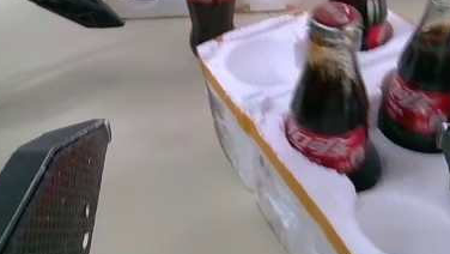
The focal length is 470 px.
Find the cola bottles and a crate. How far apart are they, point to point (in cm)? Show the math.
Cola bottles: at (330, 116), depth ~ 27.3 cm
Crate: at (342, 241), depth ~ 23.6 cm
Offset across the image ~ 6.2 cm
Depth offset = 27.3 - 23.6 = 3.7 cm
Total distance = sqrt(offset across the image**2 + depth offset**2) = sqrt(6.2**2 + 3.7**2) = 7.2 cm
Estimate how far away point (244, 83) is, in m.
0.340
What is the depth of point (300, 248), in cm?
30.9
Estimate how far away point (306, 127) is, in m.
0.282
